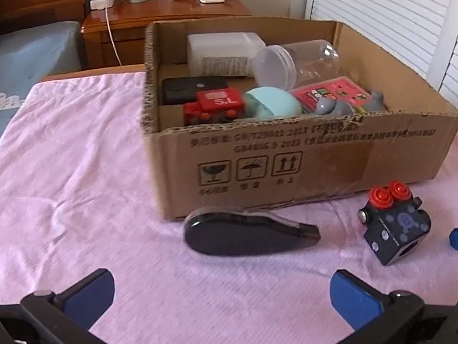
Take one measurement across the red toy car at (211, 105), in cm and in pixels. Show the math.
True size ≈ 4.9 cm
Edge pixels: (183, 108), (244, 103)
Size in pixels = √((244 - 183)² + (108 - 103)²) = 61 px
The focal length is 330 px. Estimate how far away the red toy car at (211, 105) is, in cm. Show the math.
Distance = focal length × true size / size in pixels = 330 × 4.9 / 61 = 26.5 cm
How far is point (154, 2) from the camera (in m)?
0.894
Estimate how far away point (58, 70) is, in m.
0.661
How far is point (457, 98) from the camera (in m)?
0.521
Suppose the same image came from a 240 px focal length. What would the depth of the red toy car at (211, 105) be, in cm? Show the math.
Distance = focal length × true size / size in pixels = 240 × 4.9 / 61 = 19.3 cm
